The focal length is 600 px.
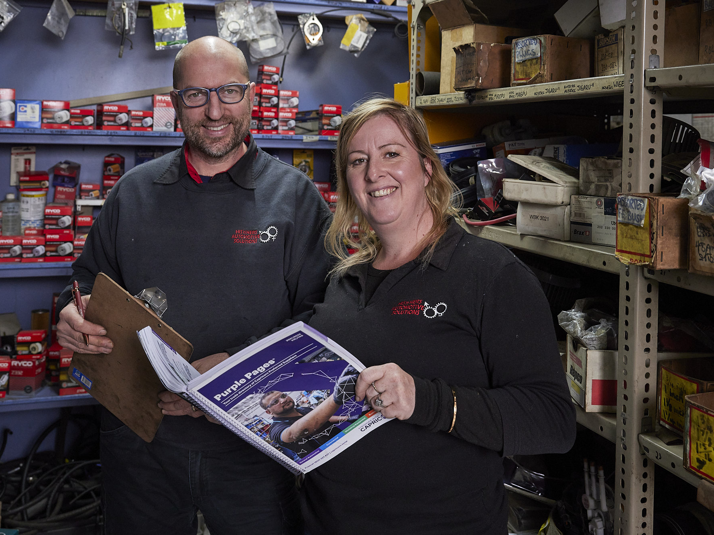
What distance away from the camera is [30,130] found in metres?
2.90

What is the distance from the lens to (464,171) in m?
2.37

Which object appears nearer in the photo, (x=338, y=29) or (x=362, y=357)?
(x=362, y=357)

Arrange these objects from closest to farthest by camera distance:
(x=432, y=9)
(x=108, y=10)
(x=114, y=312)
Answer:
(x=114, y=312), (x=432, y=9), (x=108, y=10)

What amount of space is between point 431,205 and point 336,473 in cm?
65

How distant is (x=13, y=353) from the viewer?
310 cm

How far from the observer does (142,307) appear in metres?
1.42

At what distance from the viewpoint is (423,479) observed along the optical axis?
1228mm

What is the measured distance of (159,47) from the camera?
325 centimetres

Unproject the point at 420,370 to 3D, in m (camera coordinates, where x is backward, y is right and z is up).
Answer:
(-1.25, 0.13, -0.21)

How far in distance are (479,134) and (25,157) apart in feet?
7.99

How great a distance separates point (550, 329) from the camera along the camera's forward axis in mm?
1213

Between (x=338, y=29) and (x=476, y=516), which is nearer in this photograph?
(x=476, y=516)

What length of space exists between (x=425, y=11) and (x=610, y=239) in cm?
136

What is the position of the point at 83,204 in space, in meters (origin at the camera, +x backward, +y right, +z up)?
(-3.20, -1.46, 0.34)

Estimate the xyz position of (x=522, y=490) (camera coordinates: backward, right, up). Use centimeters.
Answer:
(-206, 56, -76)

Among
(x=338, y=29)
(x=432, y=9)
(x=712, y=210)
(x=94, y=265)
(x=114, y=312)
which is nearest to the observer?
(x=712, y=210)

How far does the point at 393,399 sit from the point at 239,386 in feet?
0.94

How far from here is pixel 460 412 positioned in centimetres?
115

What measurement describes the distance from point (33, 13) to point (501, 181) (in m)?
2.73

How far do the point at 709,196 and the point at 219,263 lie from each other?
1.22 m

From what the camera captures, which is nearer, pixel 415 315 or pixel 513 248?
pixel 415 315

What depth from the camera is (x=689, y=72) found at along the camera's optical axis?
1.28 m
